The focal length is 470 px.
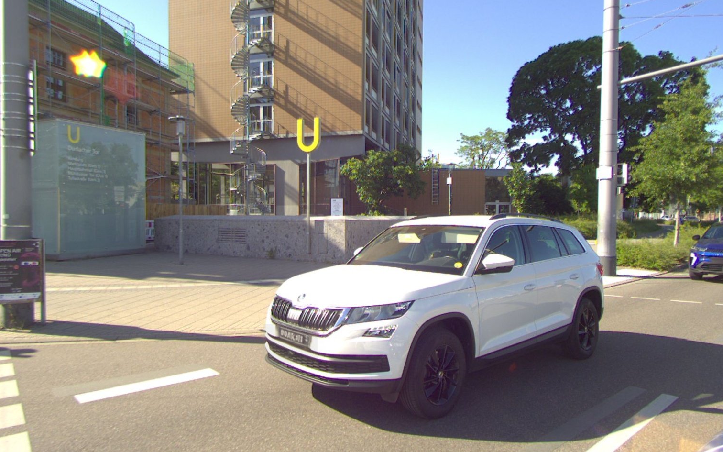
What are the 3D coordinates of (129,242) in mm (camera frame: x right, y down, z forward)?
(-8133, 561, 16014)

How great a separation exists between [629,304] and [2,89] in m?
11.3

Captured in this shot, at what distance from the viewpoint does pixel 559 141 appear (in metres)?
54.7

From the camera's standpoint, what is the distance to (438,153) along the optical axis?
119 feet

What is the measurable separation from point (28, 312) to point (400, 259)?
5.70 metres

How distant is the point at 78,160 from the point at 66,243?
249 cm

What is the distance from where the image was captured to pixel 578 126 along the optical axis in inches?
1932

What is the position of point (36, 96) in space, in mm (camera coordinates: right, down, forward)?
(-4796, -1845, 6620)

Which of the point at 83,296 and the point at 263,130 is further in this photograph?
the point at 263,130

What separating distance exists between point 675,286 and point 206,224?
548 inches

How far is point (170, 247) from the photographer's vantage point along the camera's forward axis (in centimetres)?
1730

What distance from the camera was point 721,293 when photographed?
1090cm

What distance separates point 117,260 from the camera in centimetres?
1374

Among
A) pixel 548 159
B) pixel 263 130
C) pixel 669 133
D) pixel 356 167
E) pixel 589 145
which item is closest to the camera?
pixel 669 133

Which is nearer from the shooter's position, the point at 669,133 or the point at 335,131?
the point at 669,133

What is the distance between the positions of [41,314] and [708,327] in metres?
10.0

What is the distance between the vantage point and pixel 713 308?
9.15m

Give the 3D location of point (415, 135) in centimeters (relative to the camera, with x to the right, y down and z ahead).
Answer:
(785, -1278, 7078)

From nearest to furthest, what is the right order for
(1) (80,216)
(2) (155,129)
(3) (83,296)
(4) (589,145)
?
(3) (83,296) → (1) (80,216) → (2) (155,129) → (4) (589,145)

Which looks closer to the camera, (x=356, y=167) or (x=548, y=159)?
(x=356, y=167)

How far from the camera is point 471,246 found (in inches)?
180

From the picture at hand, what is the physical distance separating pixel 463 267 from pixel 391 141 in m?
47.5

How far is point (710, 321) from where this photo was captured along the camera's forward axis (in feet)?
26.7
